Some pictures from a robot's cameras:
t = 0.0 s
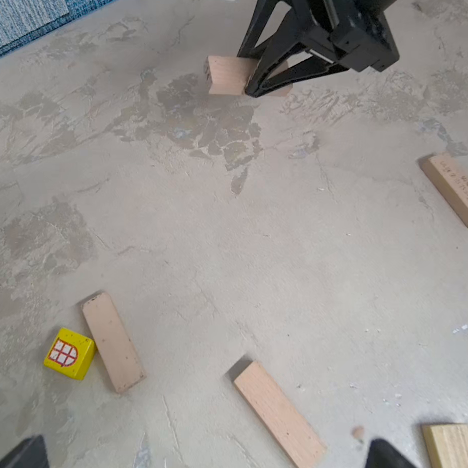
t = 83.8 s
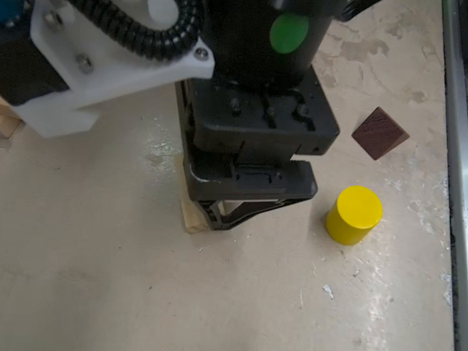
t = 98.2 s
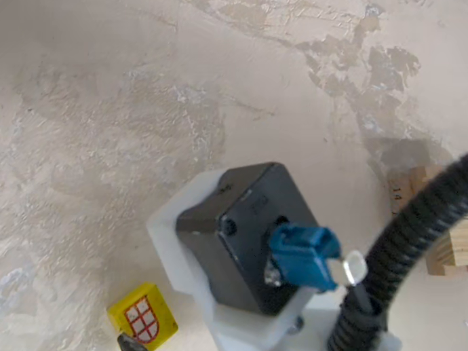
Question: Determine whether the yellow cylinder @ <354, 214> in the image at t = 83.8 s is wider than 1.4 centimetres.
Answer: yes

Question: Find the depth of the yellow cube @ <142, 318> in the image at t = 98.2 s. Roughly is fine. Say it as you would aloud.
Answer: twenty-six centimetres

